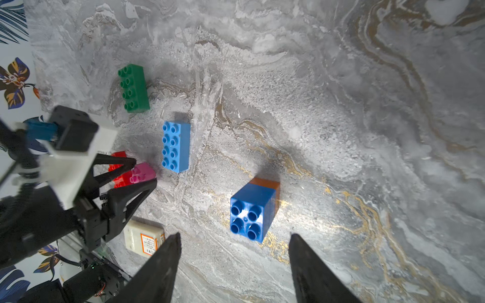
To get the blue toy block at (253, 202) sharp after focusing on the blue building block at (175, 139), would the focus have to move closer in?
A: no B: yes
B
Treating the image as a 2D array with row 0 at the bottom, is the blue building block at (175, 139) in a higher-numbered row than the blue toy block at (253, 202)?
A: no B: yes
B
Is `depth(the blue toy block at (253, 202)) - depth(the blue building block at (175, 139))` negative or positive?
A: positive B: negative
B
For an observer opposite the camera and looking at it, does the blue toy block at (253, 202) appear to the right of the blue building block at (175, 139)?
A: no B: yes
A
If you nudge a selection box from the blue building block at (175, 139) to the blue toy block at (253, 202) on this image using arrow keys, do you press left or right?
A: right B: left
A
